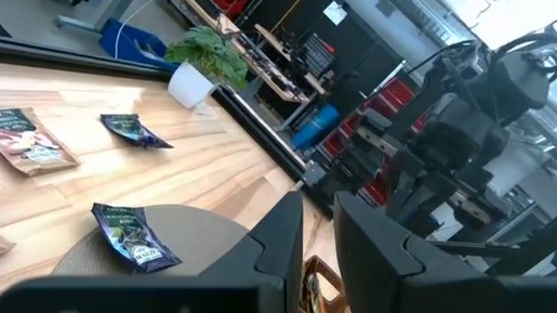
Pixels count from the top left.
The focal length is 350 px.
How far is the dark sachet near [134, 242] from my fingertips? ~9.4 in.
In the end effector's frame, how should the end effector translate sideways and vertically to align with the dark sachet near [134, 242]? Left 5.5 in, down 4.7 in.
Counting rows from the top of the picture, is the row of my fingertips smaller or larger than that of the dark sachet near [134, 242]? Smaller.
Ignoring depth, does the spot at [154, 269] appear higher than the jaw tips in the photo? No.
